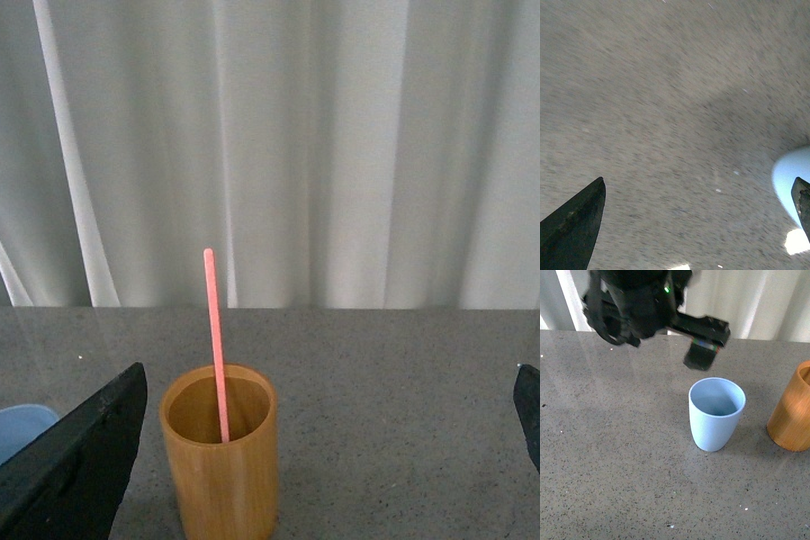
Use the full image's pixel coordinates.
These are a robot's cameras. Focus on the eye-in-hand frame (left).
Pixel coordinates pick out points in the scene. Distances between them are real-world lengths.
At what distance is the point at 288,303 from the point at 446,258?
0.746 ft

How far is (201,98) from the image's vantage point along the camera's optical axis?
529 mm

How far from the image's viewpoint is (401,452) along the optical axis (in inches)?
16.44

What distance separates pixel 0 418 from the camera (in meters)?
0.34

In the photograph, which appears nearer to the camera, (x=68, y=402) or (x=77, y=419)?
(x=77, y=419)

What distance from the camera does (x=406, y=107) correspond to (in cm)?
49.1

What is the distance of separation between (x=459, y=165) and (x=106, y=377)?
491mm

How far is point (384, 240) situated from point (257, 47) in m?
0.27

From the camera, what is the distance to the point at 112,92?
1.680 ft

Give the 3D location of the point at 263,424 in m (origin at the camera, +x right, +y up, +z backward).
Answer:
(-0.004, -0.101, -0.290)

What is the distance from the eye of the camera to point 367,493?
0.38 meters

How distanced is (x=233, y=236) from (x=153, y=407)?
23.0 centimetres

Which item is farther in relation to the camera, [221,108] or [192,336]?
[192,336]

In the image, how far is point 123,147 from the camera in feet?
1.78

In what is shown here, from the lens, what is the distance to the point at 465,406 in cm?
46.4

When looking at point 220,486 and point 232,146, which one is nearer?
point 220,486

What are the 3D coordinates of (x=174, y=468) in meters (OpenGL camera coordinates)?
(-0.065, -0.135, -0.304)
